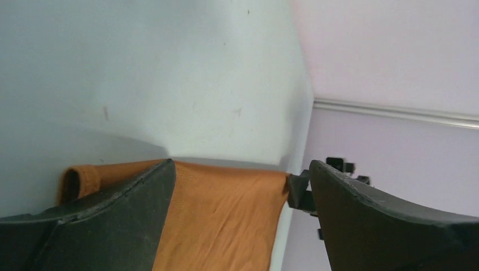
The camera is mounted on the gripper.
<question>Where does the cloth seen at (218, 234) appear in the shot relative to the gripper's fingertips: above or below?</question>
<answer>below</answer>
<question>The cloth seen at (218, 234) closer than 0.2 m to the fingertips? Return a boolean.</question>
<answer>true</answer>
